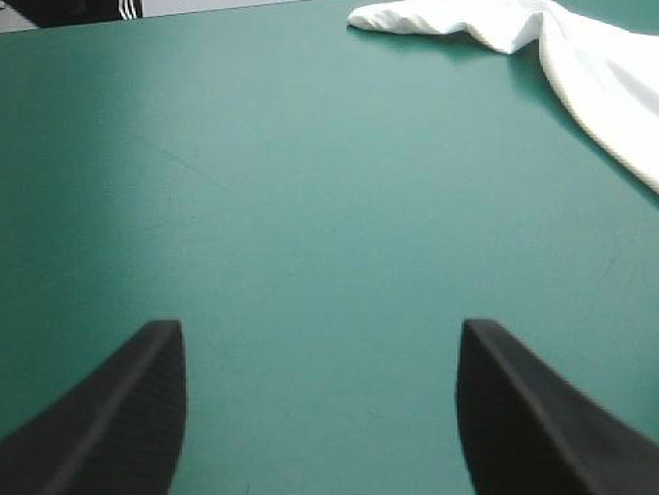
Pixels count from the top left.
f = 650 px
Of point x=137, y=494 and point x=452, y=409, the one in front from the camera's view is point x=137, y=494.
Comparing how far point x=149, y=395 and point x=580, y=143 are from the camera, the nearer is point x=149, y=395.
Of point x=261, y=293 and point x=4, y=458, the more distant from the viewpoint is point x=261, y=293.
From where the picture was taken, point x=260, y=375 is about 14.6 inches away.
